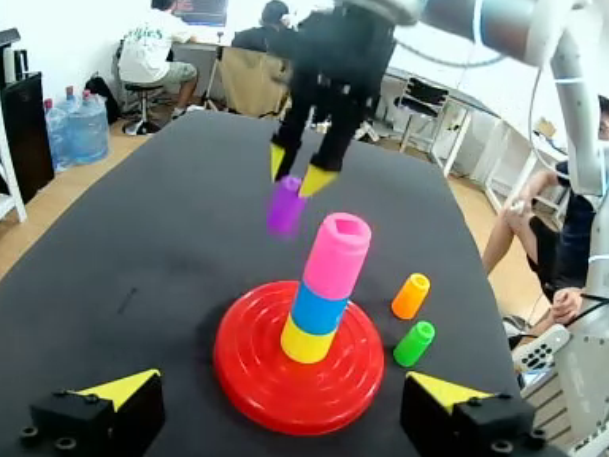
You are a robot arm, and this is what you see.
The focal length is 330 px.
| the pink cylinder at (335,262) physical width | 3.7 cm |
